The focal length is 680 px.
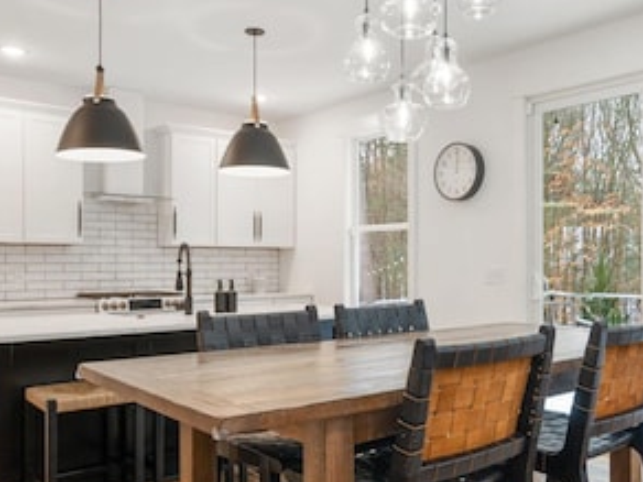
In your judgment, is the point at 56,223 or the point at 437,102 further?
the point at 56,223

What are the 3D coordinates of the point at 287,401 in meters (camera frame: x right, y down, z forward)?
(-0.07, 0.34, 1.44)

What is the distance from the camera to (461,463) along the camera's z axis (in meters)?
1.55

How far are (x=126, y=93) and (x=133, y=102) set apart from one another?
0.29 feet

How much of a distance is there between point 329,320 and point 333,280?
2.42m

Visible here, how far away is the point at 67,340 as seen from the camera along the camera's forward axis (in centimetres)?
337

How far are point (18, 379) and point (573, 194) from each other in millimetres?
3375

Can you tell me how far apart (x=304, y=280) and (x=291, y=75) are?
2048 mm

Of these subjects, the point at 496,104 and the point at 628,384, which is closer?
the point at 628,384

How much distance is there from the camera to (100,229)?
585cm

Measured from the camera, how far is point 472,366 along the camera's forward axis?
152 cm

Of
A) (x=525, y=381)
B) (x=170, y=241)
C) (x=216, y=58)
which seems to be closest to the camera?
(x=525, y=381)

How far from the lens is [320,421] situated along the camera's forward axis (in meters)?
1.50

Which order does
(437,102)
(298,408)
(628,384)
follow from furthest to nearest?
1. (437,102)
2. (628,384)
3. (298,408)

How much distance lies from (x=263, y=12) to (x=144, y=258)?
110 inches

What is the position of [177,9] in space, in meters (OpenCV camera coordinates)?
(-0.81, -1.31, 4.03)

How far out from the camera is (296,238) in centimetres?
665

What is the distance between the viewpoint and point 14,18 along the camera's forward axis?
4.20 m

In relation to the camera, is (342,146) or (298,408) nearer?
(298,408)

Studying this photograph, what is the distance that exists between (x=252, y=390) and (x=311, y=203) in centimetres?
498

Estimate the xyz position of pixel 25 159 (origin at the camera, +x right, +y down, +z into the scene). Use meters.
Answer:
(-2.15, -0.59, 5.21)

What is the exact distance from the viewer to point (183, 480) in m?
2.05

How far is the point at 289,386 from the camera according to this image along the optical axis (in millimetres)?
1616
